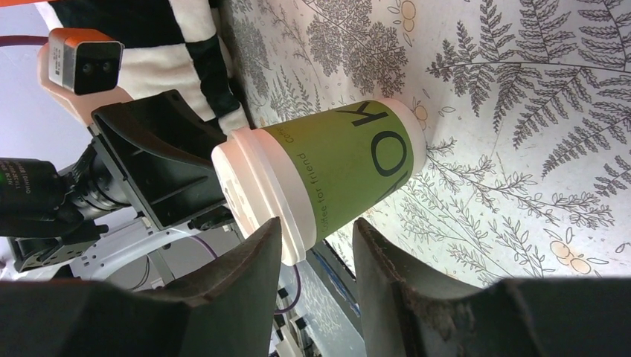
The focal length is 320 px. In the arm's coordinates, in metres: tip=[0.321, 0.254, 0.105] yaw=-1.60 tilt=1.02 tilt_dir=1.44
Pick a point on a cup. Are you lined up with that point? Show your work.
Cup: pixel (307, 169)
Going straight down, the gripper lands at: (464, 148)
Offset right in the image: about -0.028 m
Offset up in the image: about 0.005 m (measured parallel to the ground, though from here the point appears below the landing spot)
Image right, in the arm's axes = (cos(yaw), sin(yaw)) = (cos(-1.60), sin(-1.60)) = (-0.029, -1.000)
Image up, in the arm's axes = (-sin(yaw), cos(yaw)) = (1.000, -0.029)
Move = offset right * image right + offset up * image up = -0.028 * (-0.029, -1.000) + 0.005 * (1.000, -0.029) = (0.006, 0.028) m
New position = tip + move = (0.321, 0.254) + (0.006, 0.028) = (0.327, 0.282) m
Length of the move = sqrt(0.006^2 + 0.028^2) = 0.029 m
Lined up (within 0.02 m)? 0.029 >= 0.02, so no
